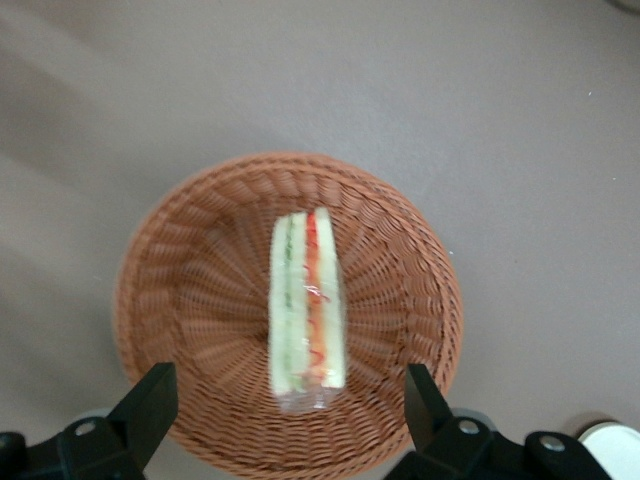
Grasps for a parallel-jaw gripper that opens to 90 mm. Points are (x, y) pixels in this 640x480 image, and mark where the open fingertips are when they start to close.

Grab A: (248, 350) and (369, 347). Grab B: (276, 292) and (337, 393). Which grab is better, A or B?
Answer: A

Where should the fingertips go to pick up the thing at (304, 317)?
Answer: [[249, 355], [367, 332]]

